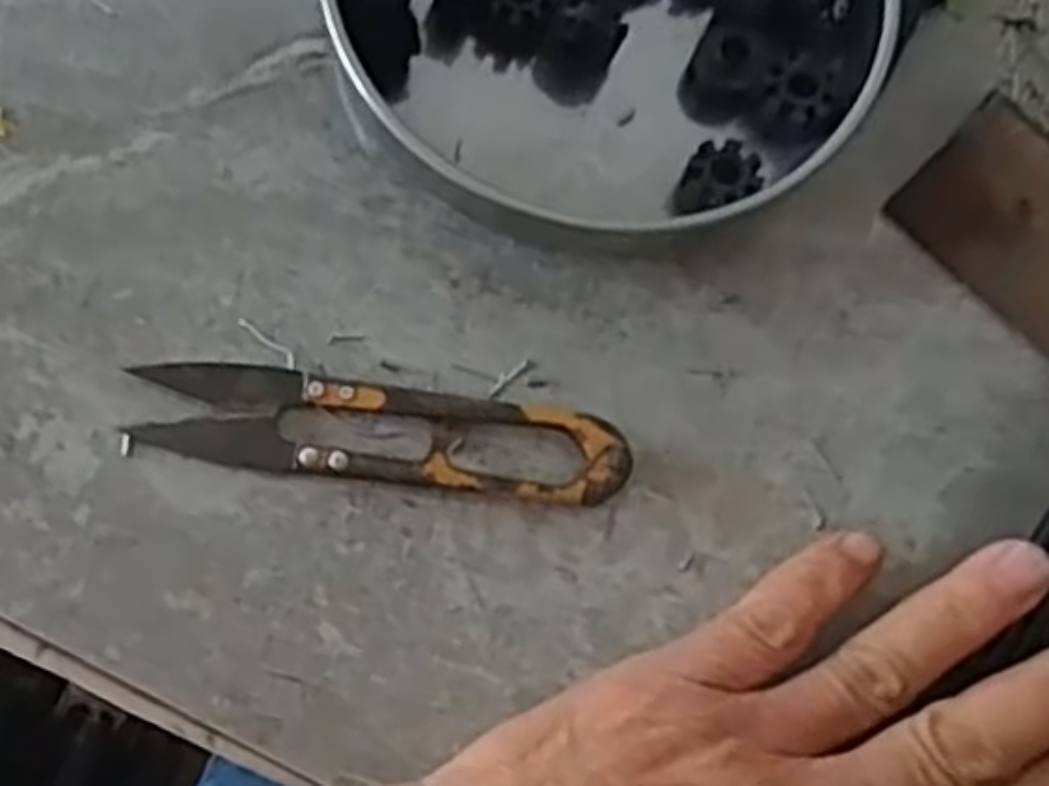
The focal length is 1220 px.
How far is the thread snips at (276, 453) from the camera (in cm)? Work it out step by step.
Edges: (128, 427), (628, 482)
Real size ≈ 12.0 cm
Size in the image = √((628 − 128)² + (482 − 427)²) = 503 px
Depth = focal length × real size / size in the image = 1220 × 12.0 / 503 = 29.1 cm
